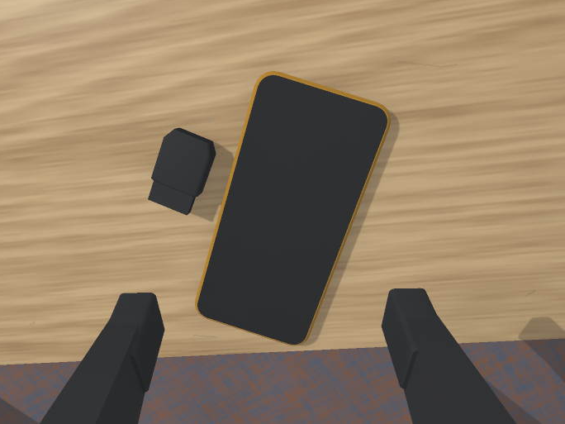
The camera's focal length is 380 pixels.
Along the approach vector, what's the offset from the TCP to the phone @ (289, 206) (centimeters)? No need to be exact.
10 centimeters
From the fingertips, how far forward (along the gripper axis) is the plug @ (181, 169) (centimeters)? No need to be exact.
10 centimeters
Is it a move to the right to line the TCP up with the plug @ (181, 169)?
no
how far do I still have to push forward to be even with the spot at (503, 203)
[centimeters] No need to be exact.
9 centimeters
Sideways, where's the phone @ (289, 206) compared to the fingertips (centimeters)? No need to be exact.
right 1 centimeter
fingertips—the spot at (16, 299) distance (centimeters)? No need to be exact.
22 centimeters
